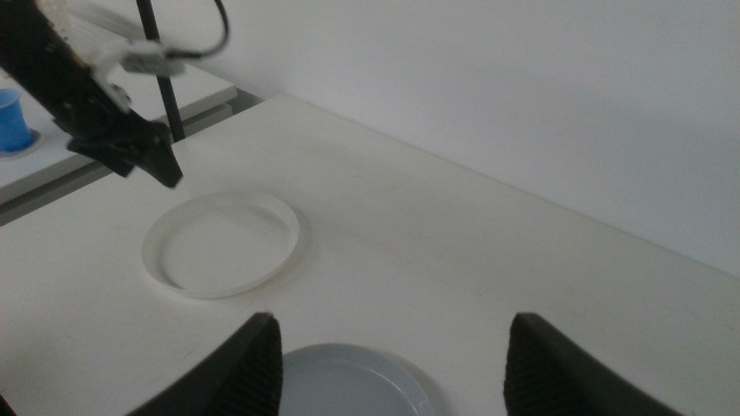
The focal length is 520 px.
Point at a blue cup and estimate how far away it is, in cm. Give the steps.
Location: (16, 138)
Edge pixels: (16, 91), (16, 151)
Size in the image = 151 - 91 = 60 px
True size ≈ 9.4 cm
Depth = focal length * true size / size in the image = 520 * 9.4 / 60 = 81.5 cm
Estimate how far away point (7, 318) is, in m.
0.563
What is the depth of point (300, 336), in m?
0.538
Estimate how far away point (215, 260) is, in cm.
62.0
